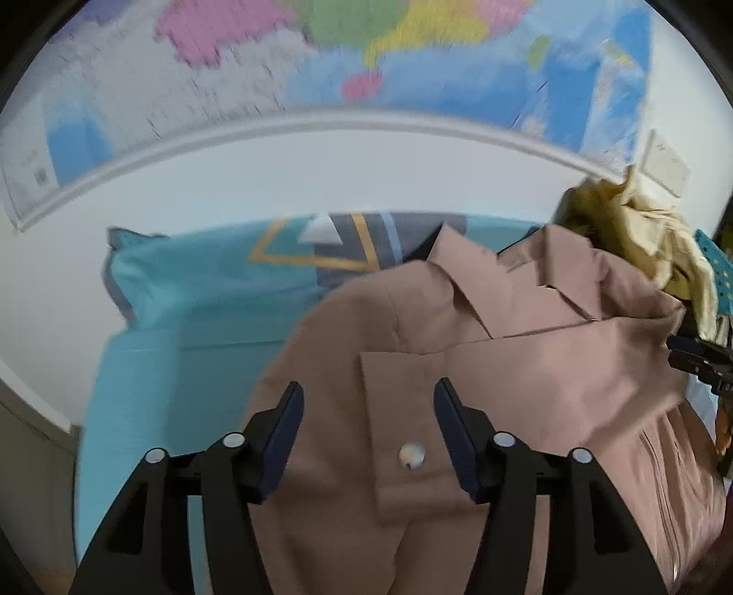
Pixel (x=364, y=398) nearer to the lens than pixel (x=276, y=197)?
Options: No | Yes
Yes
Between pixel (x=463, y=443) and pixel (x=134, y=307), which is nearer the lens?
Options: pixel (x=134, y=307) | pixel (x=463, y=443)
pixel (x=463, y=443)
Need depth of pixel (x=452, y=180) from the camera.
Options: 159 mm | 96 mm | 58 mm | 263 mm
263 mm
